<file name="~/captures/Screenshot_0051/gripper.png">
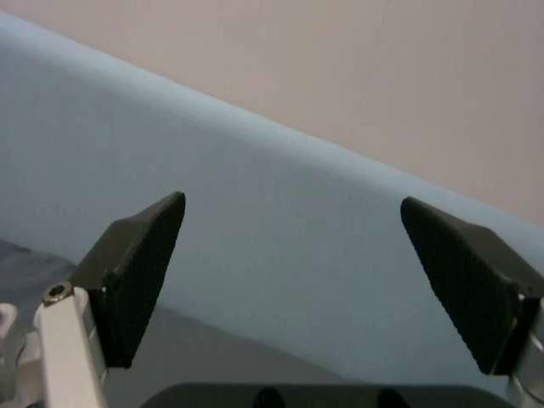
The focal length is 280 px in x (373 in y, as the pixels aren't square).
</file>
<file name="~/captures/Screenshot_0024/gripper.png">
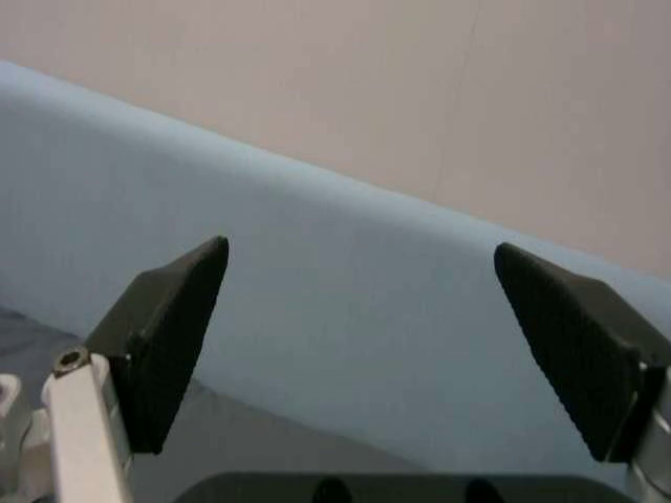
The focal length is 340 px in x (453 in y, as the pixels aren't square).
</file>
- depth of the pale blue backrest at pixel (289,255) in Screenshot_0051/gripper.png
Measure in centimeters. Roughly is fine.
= 59
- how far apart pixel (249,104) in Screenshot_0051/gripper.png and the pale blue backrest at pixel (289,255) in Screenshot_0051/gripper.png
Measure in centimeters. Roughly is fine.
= 28
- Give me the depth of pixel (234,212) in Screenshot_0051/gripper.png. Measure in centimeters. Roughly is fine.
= 58
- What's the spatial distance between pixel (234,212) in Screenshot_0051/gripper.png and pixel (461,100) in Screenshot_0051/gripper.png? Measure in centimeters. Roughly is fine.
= 54
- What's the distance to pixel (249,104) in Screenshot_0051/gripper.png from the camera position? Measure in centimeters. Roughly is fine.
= 65
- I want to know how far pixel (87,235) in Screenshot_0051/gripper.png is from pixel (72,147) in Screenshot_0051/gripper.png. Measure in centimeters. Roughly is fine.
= 16
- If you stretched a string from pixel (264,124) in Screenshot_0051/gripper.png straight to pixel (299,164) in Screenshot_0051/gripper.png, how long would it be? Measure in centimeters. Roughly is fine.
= 9
